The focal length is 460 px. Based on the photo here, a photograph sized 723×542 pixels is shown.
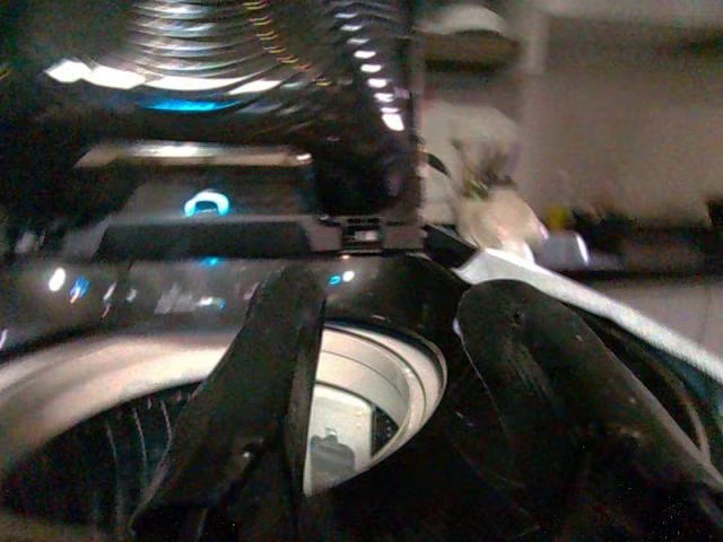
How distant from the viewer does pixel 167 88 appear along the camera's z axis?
0.443 meters

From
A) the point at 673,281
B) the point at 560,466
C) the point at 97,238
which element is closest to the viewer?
the point at 560,466

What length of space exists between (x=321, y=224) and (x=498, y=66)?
3.292ft

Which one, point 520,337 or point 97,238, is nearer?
point 520,337

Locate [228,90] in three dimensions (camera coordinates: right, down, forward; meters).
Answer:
(-0.132, -0.174, 0.451)

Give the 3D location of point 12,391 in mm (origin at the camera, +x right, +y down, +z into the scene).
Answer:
(-336, 121, 439)

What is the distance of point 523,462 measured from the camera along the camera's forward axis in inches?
2.92

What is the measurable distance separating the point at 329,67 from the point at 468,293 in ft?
1.385

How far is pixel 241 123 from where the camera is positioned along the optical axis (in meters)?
0.459

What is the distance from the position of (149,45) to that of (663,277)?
1190 mm

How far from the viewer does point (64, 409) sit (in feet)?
1.559

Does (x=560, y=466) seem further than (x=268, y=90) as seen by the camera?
No

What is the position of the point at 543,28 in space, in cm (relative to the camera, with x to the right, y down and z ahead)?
(50.4, -65.6, 125.4)

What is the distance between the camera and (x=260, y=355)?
0.221 feet

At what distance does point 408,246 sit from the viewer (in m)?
0.480

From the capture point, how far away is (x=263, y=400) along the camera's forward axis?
0.061 m

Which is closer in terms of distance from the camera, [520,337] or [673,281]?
[520,337]

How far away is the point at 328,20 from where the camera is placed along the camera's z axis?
0.461 meters

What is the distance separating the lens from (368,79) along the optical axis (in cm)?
46.6

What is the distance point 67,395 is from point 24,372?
5.0 cm

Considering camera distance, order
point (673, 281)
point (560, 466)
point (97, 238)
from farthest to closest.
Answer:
1. point (673, 281)
2. point (97, 238)
3. point (560, 466)

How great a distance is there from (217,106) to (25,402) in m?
0.348

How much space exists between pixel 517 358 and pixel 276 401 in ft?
0.139
